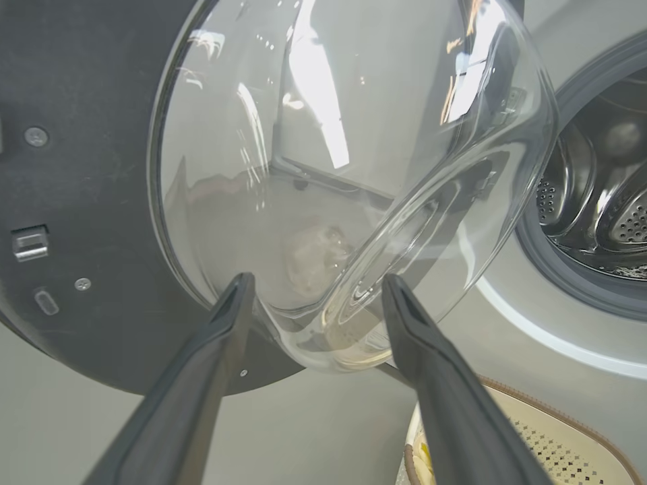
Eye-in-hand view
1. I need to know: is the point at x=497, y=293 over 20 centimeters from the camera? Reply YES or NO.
YES
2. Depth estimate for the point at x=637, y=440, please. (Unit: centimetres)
44.5 centimeters
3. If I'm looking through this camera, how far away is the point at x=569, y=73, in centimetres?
33.6 centimeters
